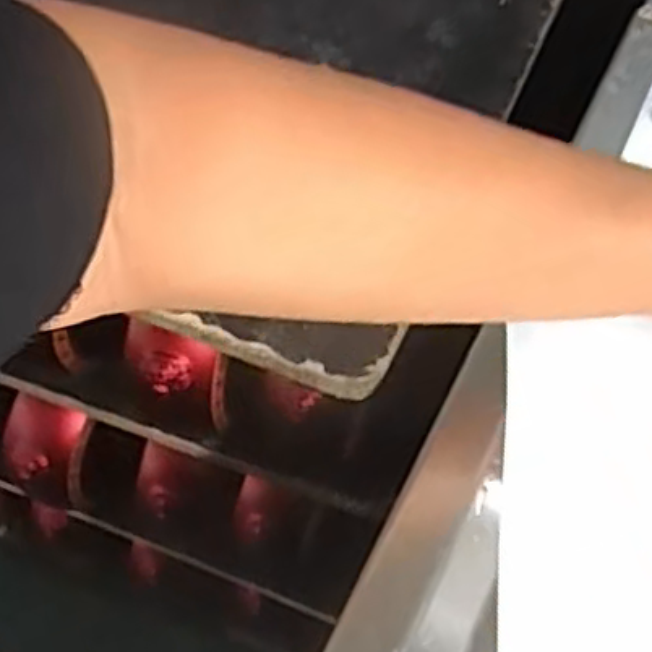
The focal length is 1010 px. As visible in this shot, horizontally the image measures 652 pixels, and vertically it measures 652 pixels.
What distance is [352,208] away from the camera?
0.926 feet

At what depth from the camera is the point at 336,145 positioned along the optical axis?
0.278m

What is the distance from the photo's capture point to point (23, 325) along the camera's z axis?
0.273 m

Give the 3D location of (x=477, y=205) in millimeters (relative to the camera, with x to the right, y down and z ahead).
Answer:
(44, -35, 289)

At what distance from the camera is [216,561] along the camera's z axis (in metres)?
0.749

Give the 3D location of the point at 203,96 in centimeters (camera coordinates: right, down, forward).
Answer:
(-3.2, -6.0, 27.2)

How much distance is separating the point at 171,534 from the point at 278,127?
51.9cm

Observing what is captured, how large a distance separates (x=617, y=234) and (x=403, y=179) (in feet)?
0.228

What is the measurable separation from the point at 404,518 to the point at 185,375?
20.4cm

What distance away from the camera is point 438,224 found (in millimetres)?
290

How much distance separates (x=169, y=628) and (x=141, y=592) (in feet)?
0.135

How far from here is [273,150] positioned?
0.904 ft

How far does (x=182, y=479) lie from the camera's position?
701mm

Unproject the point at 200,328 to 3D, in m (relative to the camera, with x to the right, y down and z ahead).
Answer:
(-0.057, 0.001, 0.470)

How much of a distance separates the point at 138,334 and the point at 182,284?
0.801 ft

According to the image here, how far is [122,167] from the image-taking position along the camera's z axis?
0.883ft

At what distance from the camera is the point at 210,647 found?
36.02 inches
